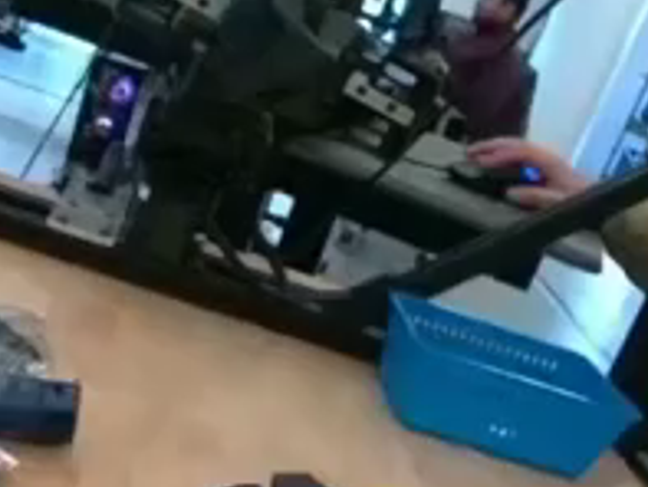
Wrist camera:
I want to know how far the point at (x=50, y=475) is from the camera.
The point at (x=50, y=475) appears at a camera distance of 46.0 cm.
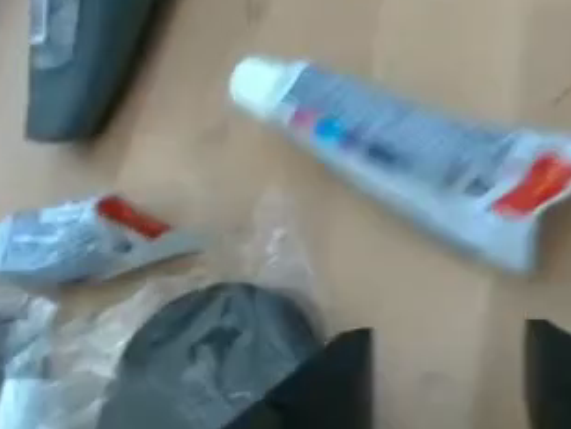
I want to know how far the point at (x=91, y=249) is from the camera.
The point at (x=91, y=249) appears at a camera distance of 18.9 cm.
